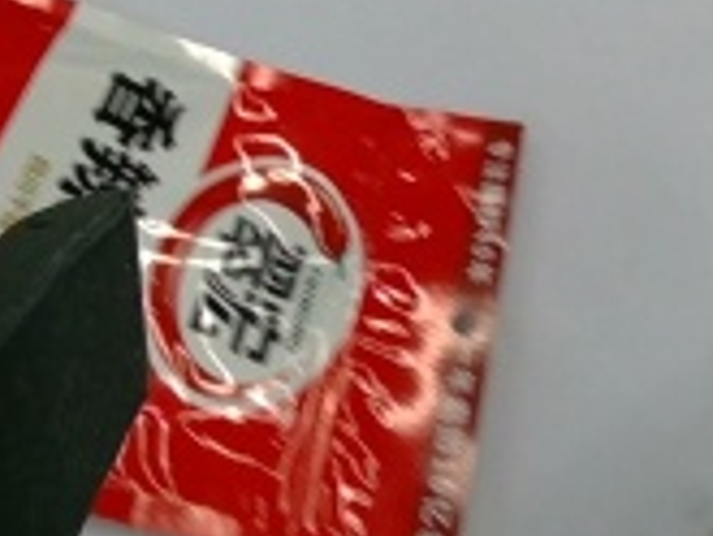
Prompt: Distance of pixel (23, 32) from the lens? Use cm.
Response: 29.6 centimeters

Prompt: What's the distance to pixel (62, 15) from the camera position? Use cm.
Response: 30.8 centimeters

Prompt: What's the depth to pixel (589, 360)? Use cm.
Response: 30.3 centimeters

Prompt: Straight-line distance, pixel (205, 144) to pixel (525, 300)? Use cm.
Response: 11.7 centimeters

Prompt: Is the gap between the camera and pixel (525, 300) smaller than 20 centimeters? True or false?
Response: False

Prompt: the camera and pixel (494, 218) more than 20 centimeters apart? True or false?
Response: True

